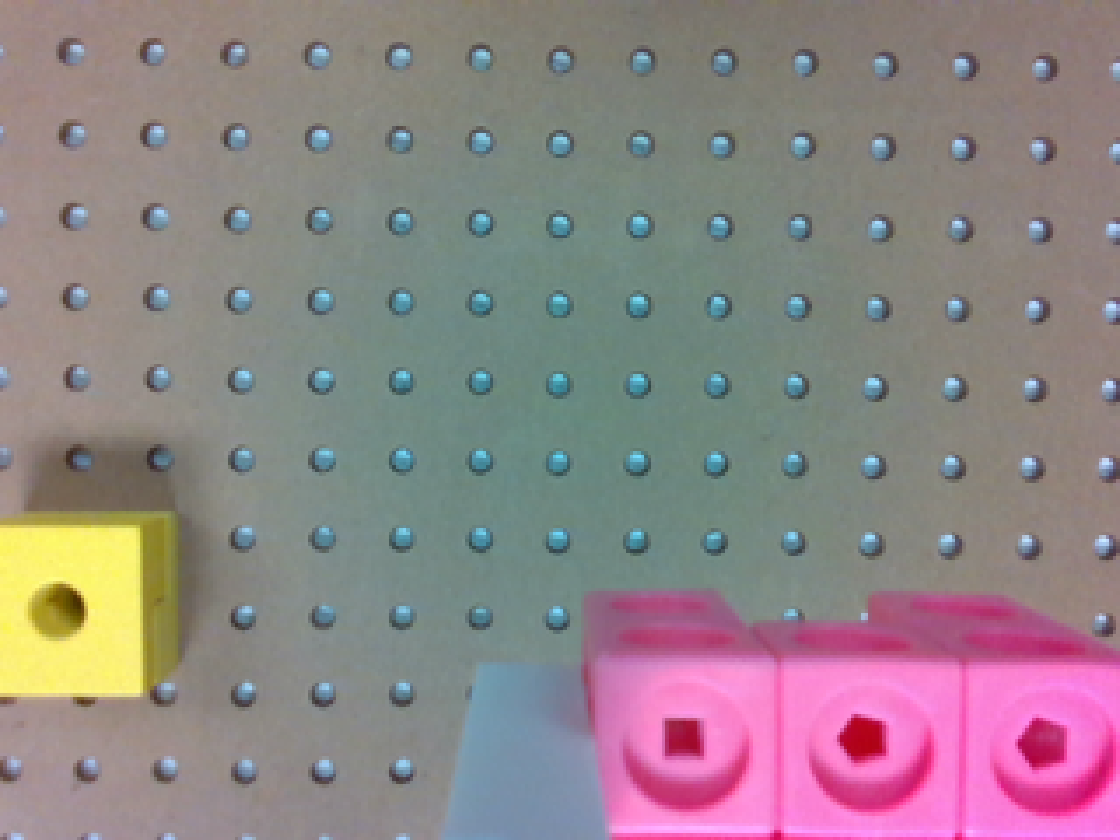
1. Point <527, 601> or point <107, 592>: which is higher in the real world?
point <107, 592>
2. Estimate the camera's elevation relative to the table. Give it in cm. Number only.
34.4
